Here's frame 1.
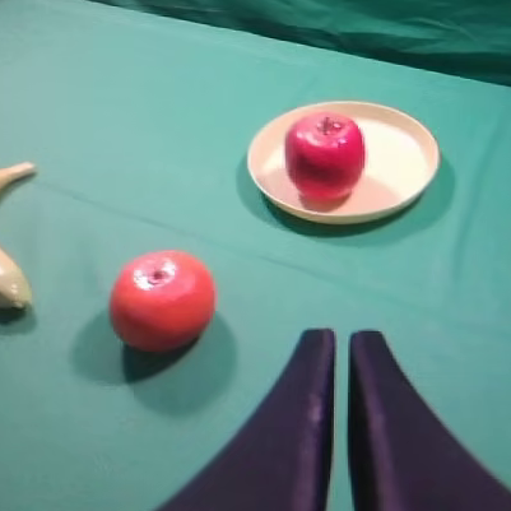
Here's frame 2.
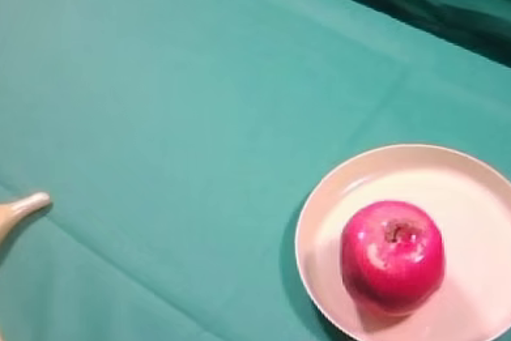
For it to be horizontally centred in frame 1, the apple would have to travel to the right.
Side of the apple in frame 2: right.
